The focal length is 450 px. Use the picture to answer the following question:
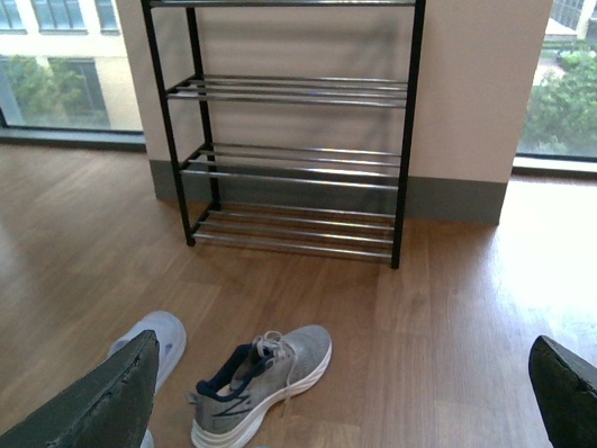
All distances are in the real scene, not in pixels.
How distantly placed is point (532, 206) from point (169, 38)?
3.333 feet

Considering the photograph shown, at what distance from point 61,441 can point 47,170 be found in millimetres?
1661

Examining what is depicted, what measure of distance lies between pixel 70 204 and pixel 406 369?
41.19 inches

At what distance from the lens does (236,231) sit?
1.127 meters

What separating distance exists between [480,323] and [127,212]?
936 mm

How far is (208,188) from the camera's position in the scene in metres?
1.267

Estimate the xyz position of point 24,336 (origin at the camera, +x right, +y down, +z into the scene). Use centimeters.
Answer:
(-51.2, 20.9, 82.9)

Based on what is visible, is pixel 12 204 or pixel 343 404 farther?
pixel 12 204

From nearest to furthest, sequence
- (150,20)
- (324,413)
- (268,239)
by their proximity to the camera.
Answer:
(324,413) → (150,20) → (268,239)

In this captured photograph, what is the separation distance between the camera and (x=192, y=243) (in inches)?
42.02

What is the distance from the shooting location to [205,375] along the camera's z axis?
2.405ft

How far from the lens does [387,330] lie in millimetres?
801

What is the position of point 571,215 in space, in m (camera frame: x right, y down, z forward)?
(0.706, -0.022, 1.136)

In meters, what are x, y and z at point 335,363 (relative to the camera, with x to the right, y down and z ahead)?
(0.063, 0.234, 0.742)

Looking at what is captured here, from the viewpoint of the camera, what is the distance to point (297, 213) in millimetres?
1221

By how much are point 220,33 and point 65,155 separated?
2.973 ft

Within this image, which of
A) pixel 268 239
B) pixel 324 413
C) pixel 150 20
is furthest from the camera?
pixel 268 239

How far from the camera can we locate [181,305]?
2.890ft

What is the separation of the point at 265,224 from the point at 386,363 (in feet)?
1.739

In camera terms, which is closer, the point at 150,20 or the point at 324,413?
the point at 324,413

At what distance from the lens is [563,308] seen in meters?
0.837

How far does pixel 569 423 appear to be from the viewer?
0.082 m
